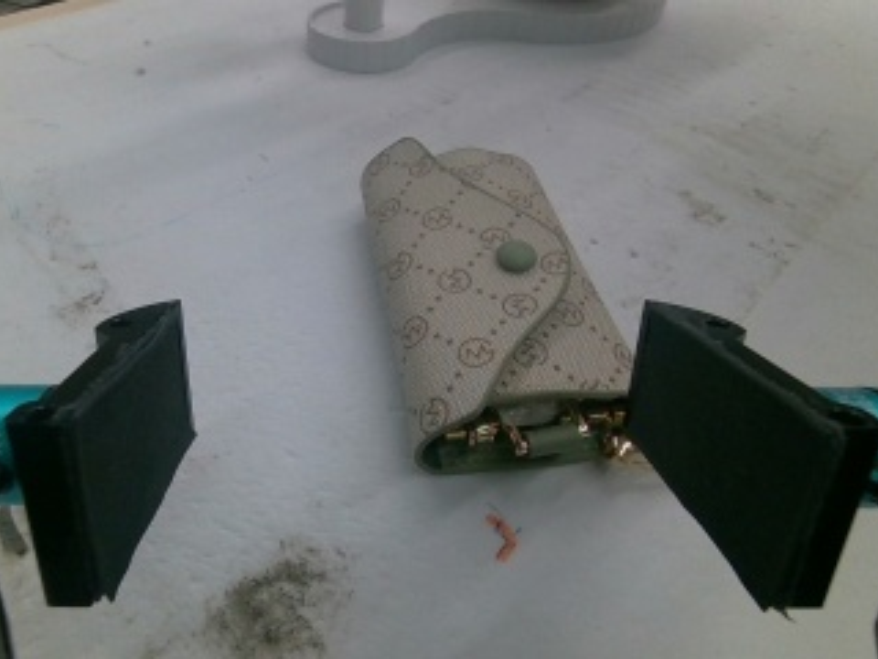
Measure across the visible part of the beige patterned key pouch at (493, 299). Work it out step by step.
Actual size ≈ 5.6 cm
Endpoints: (390, 320), (589, 281)
Size in the image = √((589 - 390)² + (320 - 281)²) = 203 px
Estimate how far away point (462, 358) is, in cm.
13.8
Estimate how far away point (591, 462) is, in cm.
15.1
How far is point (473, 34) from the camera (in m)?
0.33
